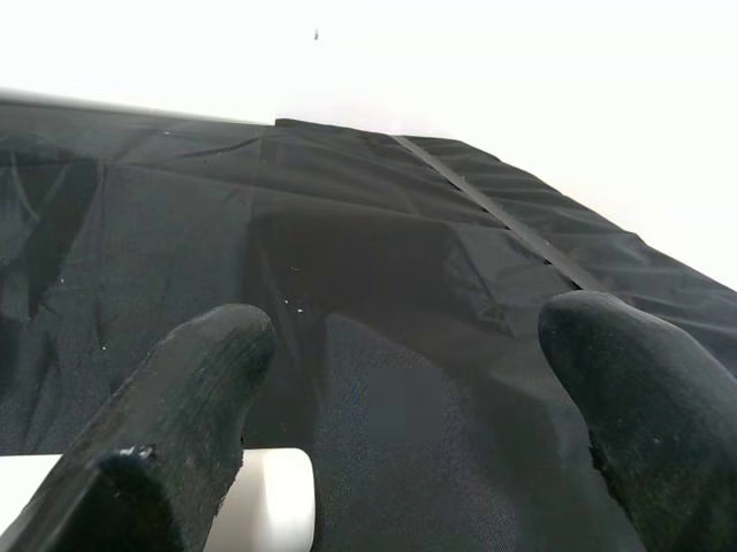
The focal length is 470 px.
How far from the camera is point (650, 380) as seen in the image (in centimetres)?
6.9

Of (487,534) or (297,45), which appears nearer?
(487,534)

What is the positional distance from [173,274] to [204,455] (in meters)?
0.185

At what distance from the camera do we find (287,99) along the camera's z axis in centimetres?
59.0

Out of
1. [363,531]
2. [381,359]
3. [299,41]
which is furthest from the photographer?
[299,41]

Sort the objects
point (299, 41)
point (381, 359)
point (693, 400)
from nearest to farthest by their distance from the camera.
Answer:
point (693, 400)
point (381, 359)
point (299, 41)

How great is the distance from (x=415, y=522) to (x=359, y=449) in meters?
0.029

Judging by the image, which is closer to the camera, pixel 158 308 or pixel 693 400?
pixel 693 400

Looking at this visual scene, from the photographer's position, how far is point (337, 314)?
8.82 inches

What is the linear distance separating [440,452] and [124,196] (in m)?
0.257

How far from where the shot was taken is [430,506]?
13.4 centimetres

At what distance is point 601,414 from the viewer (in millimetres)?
77

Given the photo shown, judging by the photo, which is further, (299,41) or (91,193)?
(299,41)

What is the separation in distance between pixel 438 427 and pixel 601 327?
9.5 cm

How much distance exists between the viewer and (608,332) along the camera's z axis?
80 millimetres

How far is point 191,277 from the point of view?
23.4cm

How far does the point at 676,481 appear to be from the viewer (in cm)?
6.2

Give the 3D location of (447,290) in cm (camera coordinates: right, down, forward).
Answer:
(4.4, 1.1, 26.0)

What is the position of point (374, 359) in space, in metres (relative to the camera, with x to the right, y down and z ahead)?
(0.003, 0.037, 0.196)

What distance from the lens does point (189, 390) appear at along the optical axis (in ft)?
0.215

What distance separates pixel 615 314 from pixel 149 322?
6.99 inches

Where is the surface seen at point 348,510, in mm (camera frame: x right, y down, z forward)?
(-5, 66, 129)
